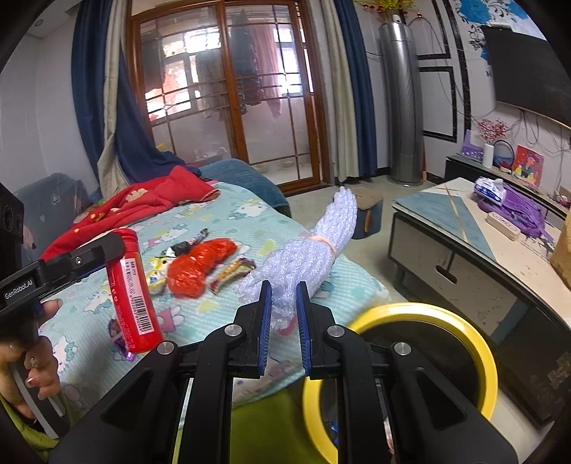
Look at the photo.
Is the spot at (273, 171) out past 4.5 metres from the camera? -> no
Is the spot at (203, 202) out past 0.4 metres from the camera? -> yes
Is the spot at (357, 133) out past 1 metre from the camera? -> yes
